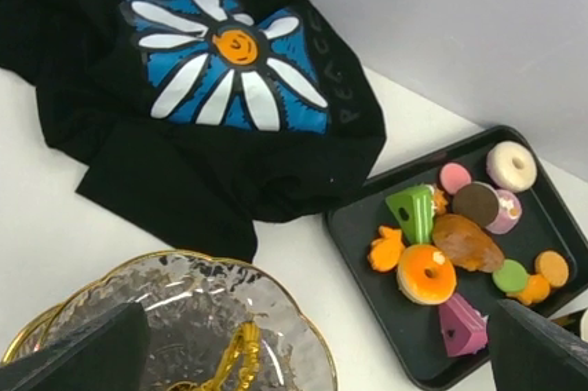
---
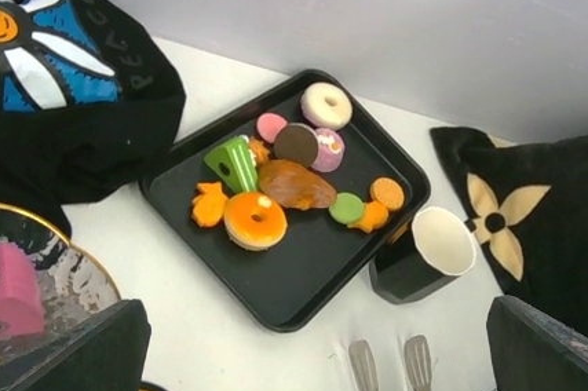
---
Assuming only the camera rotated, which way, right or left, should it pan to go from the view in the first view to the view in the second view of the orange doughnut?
right
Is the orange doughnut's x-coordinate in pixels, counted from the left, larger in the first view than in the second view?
yes
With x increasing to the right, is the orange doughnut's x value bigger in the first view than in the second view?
yes
